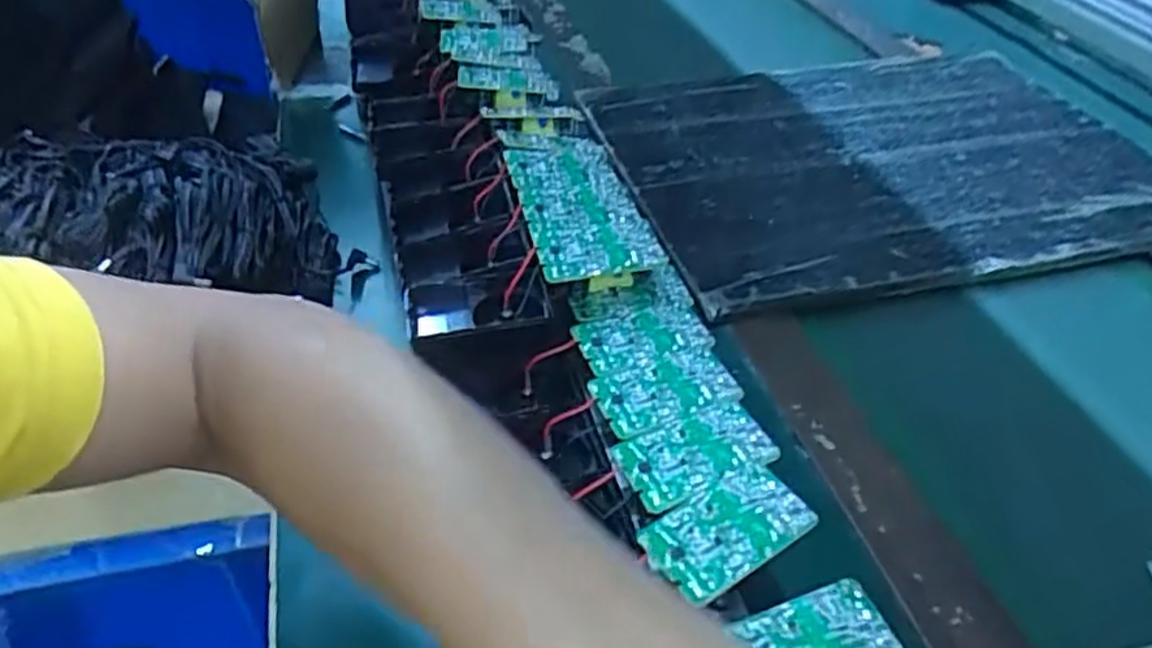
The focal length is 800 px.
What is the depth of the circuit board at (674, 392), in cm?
36.7
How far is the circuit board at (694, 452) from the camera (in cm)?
34.1
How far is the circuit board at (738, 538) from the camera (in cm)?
31.3
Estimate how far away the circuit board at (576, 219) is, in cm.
44.8
